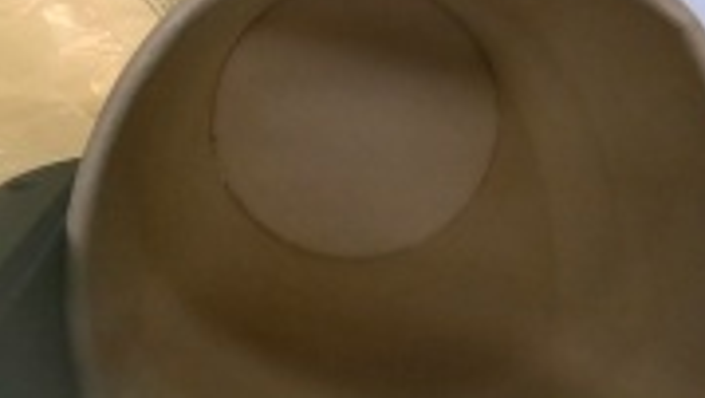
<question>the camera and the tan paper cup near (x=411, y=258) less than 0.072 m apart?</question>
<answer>No</answer>
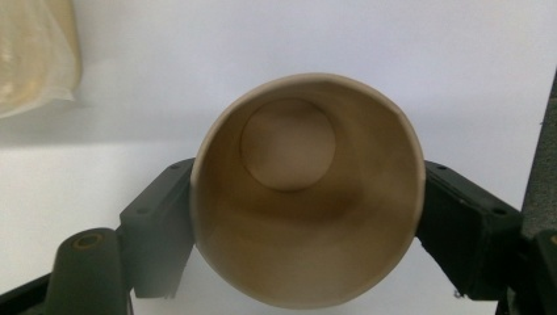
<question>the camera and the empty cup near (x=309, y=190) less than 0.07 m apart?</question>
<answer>No</answer>
